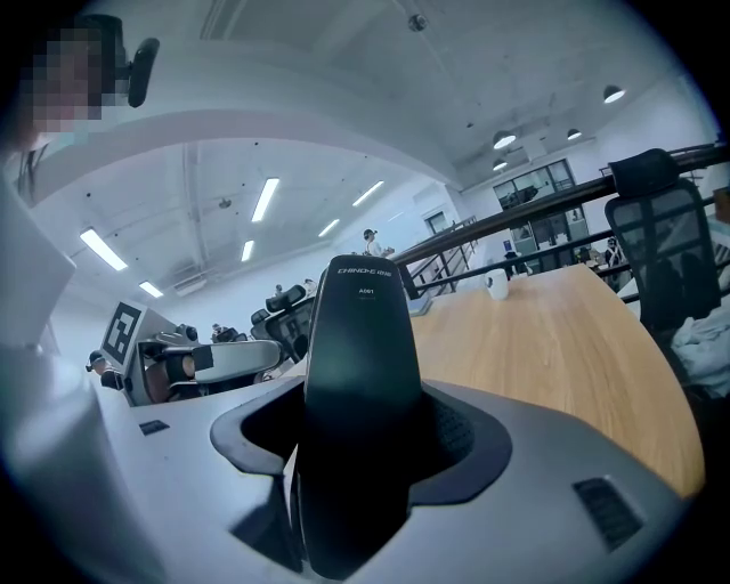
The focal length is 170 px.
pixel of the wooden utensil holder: no wooden utensil holder in this image
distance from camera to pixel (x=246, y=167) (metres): 2.28
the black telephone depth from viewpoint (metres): 0.09
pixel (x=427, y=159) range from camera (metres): 2.59
